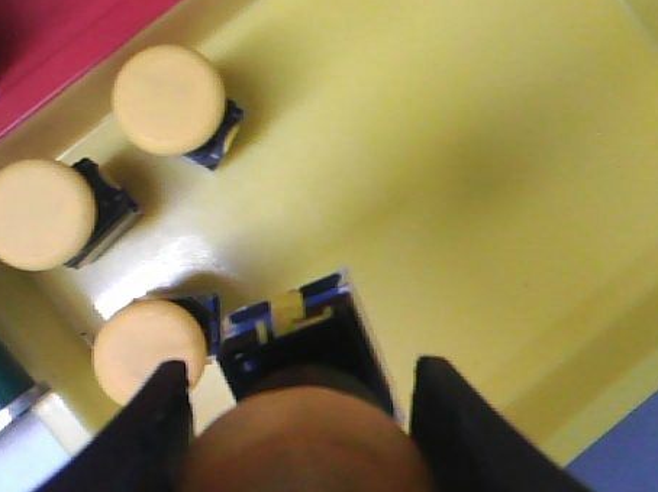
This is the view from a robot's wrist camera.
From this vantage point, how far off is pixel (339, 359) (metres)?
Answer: 0.146m
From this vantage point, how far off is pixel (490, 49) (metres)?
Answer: 0.322m
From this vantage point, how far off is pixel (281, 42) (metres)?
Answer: 0.318m
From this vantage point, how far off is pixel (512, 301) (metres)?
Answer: 0.326m
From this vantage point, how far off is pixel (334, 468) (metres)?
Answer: 0.095m
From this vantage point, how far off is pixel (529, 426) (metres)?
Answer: 0.307m
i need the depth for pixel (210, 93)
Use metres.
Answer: 0.246m
